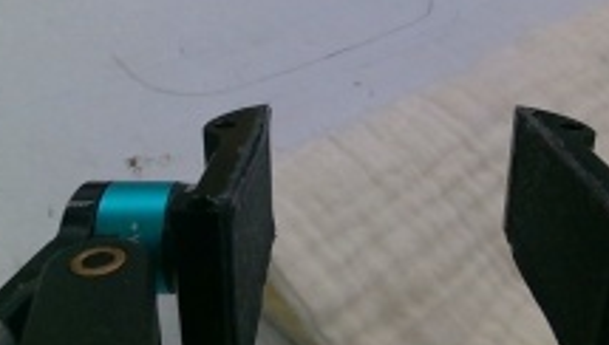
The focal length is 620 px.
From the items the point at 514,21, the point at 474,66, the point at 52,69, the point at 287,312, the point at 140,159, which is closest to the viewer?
the point at 287,312

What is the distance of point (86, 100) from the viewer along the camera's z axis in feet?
0.670

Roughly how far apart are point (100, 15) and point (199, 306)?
7.64 inches

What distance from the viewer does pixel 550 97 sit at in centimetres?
23.2

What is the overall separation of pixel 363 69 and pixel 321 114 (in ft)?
0.108

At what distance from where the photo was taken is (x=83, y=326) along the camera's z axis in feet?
0.194

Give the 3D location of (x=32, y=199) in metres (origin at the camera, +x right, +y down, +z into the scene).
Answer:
(-0.075, 0.007, 0.174)

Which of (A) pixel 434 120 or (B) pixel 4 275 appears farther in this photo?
(A) pixel 434 120

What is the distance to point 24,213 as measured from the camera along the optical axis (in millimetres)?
171

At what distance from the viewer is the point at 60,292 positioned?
0.208ft

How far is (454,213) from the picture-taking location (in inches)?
7.32

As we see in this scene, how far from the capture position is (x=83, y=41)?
0.227 m

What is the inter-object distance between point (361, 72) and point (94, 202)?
16.5 cm

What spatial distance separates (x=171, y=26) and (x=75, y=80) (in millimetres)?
46

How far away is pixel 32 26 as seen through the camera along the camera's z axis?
229mm

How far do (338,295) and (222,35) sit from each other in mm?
122

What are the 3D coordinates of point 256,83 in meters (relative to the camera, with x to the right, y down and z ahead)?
(-0.017, -0.032, 0.220)

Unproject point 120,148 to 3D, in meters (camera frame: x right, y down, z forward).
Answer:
(-0.056, -0.008, 0.191)

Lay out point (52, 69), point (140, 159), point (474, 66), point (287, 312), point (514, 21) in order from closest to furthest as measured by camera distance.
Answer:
point (287, 312) → point (140, 159) → point (52, 69) → point (474, 66) → point (514, 21)

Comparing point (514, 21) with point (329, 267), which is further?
point (514, 21)

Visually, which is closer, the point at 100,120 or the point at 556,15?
the point at 100,120

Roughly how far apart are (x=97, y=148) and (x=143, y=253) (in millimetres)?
130

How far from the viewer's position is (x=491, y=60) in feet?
0.806
